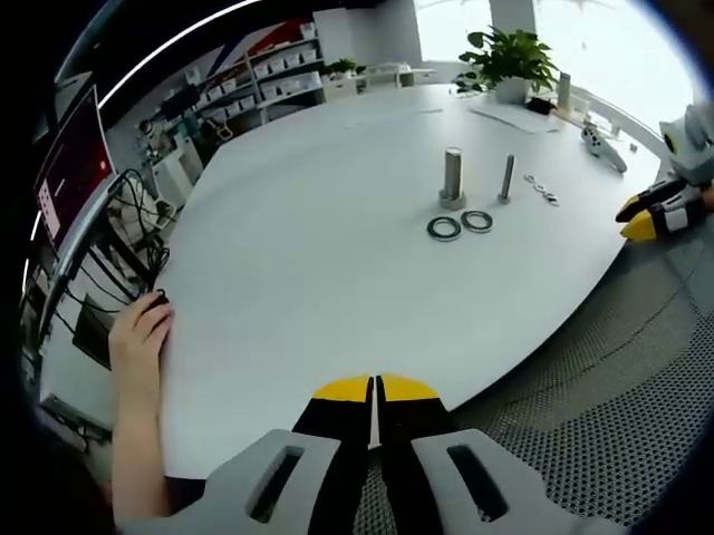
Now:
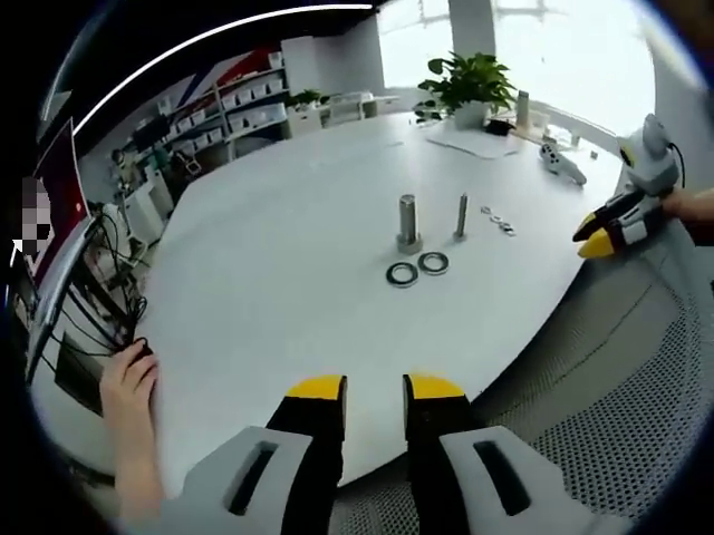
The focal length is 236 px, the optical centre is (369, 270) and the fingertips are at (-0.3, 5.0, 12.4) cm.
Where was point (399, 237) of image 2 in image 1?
[442, 193]
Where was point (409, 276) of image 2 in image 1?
[452, 231]
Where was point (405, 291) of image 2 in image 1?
[447, 245]
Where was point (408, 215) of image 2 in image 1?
[454, 168]
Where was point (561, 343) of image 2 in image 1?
[594, 330]
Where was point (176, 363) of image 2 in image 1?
[193, 317]
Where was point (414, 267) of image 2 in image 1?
[457, 222]
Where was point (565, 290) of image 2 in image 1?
[604, 270]
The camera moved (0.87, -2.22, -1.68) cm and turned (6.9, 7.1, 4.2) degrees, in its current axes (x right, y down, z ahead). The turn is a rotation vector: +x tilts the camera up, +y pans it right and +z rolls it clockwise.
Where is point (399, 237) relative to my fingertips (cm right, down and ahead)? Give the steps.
Same point in image 1: (442, 193)
Lens distortion: too large to triangulate
Estimated depth ≈ 28.3 cm
Right of the camera = (x − centre x) × depth ÷ focal length = (399 − 369) × 28.3 ÷ 236 = 3.6 cm
Down from the camera = (y − centre y) × depth ÷ focal length = (237 − 270) × 28.3 ÷ 236 = -4.0 cm
From the fingertips = (right, down, depth) − fingertips = (3.6, -4.0, 28.3) − (-0.3, 5.0, 12.4) = (3.9, -9.0, 15.9) cm
Between the fingers? no
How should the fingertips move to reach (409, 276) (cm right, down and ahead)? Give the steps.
Same point in image 1: (452, 231)
Lens distortion: too large to triangulate
Estimated depth ≈ 25.6 cm
Right of the camera = (x − centre x) × depth ÷ focal length = (409 − 369) × 25.6 ÷ 236 = 4.3 cm
Down from the camera = (y − centre y) × depth ÷ focal length = (276 − 270) × 25.6 ÷ 236 = 0.7 cm
From the fingertips = (right, down, depth) − fingertips = (4.3, 0.7, 25.6) − (-0.3, 5.0, 12.4) = (4.6, -4.3, 13.2) cm
Between the fingers? no
